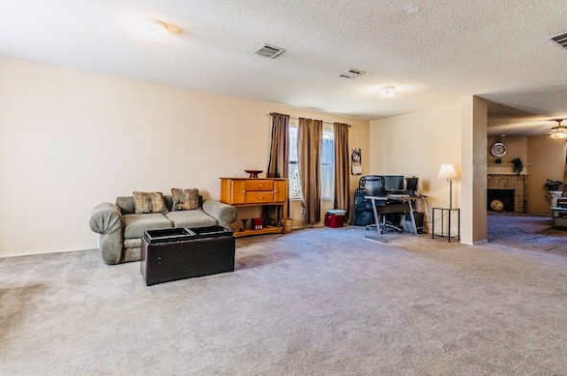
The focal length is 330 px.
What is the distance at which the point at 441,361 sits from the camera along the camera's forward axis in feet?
6.19

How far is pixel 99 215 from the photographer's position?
3.63 meters

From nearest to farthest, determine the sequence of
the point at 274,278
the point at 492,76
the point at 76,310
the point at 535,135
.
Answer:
the point at 76,310, the point at 274,278, the point at 492,76, the point at 535,135

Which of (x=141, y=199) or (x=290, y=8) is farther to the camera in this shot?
(x=141, y=199)

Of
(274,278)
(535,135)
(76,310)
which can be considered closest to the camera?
(76,310)

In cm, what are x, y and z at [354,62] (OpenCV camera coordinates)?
(84, -148, 388)

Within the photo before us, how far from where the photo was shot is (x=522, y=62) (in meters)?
3.68

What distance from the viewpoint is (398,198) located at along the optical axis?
18.3ft

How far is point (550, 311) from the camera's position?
2.50 metres

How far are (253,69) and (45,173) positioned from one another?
2.94 m

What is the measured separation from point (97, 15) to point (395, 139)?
5.64 m

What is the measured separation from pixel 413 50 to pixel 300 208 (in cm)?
371

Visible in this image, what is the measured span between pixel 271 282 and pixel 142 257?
4.28 ft

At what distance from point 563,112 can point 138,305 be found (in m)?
7.75

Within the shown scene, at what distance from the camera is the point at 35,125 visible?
4206 mm

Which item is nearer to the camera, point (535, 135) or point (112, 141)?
point (112, 141)

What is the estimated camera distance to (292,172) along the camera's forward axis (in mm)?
6414

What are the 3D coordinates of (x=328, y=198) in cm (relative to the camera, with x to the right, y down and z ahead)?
(95, 22, 692)

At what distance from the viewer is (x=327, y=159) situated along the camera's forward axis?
269 inches

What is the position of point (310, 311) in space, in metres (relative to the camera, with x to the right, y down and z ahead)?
(0.21, 0.96, 2.54)

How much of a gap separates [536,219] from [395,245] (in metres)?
5.56

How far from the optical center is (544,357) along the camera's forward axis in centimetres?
192

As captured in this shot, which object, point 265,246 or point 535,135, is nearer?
point 265,246
